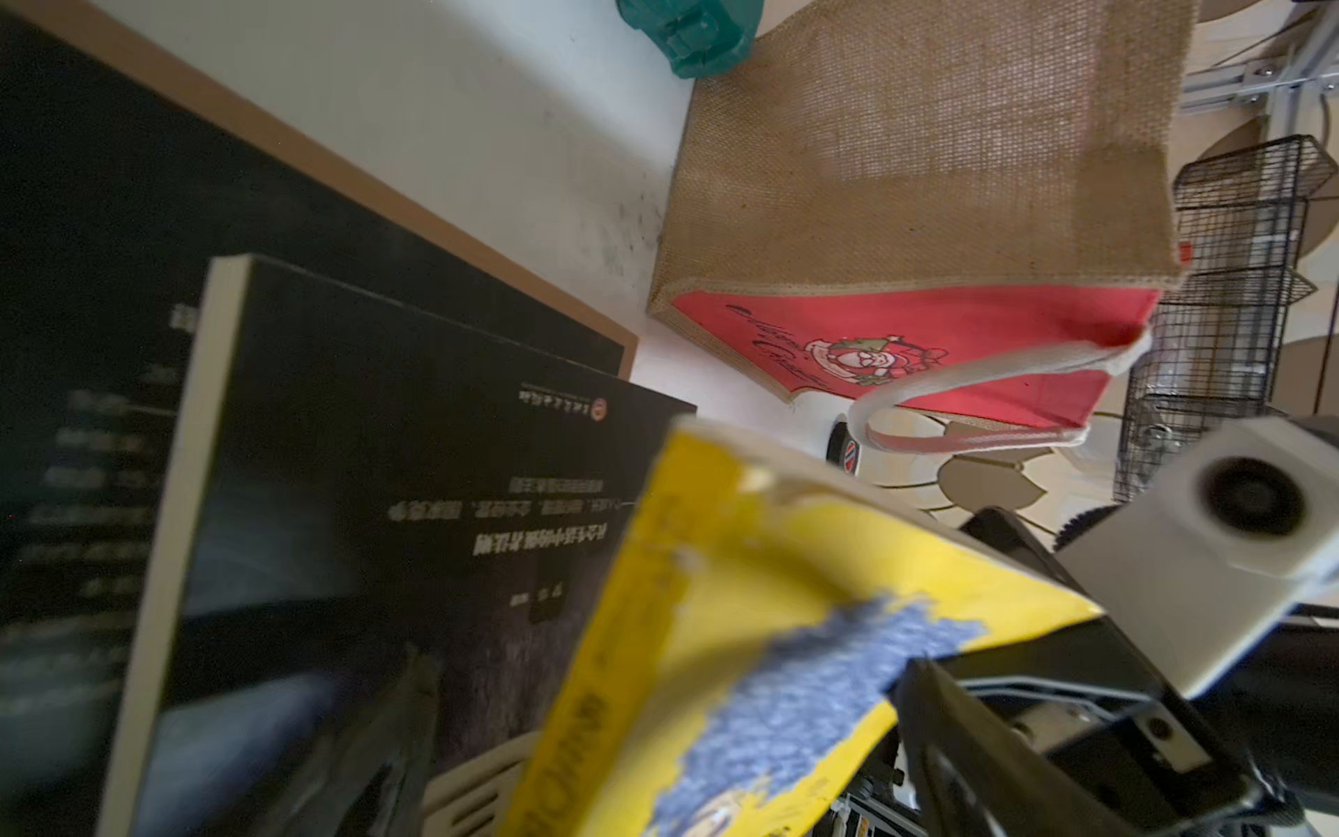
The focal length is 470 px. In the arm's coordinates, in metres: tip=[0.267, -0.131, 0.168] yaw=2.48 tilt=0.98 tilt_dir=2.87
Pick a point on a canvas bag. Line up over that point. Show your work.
Canvas bag: pixel (918, 213)
Spot straight below the gripper: (523, 606)
Offset right in the image ≈ 0.212 m
Offset up in the image ≈ 0.127 m
Image right, in the arm's axes = (cos(yaw), sin(yaw)) = (cos(2.48), sin(2.48)) = (-0.789, 0.614)
Image up, in the arm's axes = (-sin(yaw), cos(yaw)) = (-0.614, -0.789)
Move = offset right × image right + offset up × image up = 0.212 × (-0.789, 0.614) + 0.127 × (-0.614, -0.789) = (-0.245, 0.030) m
Target = tip + move = (0.267, -0.131) + (-0.245, 0.030) = (0.022, -0.101) m
Distance to move = √((-0.245)² + 0.030²) = 0.247 m
Already lined up (within 0.02 m)? 0.247 ≥ 0.02, so no
